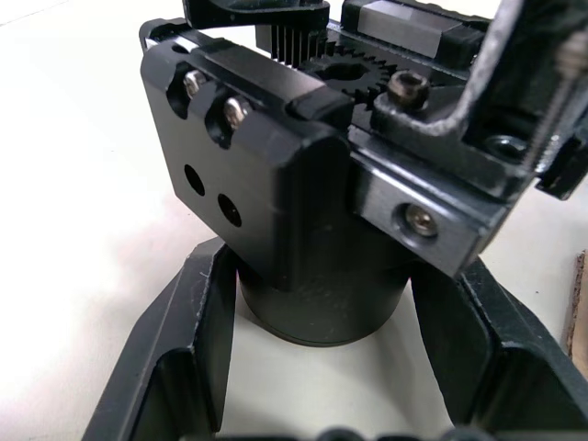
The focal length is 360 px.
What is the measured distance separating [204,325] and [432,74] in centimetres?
6.0

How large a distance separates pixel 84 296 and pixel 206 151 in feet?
0.223

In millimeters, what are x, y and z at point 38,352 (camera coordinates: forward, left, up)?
(90, 65, -34)

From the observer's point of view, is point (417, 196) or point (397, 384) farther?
point (397, 384)

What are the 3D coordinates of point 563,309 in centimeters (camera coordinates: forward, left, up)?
(10.1, -7.7, -2.6)

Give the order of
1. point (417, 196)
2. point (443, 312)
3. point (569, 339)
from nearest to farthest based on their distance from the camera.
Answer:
point (417, 196), point (443, 312), point (569, 339)

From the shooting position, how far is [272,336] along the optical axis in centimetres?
9.2

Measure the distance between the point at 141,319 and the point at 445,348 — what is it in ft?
0.196

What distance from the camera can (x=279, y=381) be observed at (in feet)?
0.290

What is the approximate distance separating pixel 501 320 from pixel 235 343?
2.43 inches

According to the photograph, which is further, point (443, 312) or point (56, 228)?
point (56, 228)

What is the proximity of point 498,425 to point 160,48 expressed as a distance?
92 millimetres

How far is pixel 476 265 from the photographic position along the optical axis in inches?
2.76

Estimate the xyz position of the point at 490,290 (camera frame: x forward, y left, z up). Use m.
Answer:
(0.066, -0.036, -0.013)

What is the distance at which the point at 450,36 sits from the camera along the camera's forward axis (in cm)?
6.2

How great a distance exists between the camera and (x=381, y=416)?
0.083m

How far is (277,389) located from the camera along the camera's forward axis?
0.087 meters

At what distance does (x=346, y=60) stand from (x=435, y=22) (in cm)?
1.8

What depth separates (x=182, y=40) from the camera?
6.6 centimetres

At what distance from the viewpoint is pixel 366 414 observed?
0.083 m

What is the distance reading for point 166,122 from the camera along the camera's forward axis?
0.066m

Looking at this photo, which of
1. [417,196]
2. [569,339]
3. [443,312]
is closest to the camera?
[417,196]

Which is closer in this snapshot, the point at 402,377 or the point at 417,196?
the point at 417,196
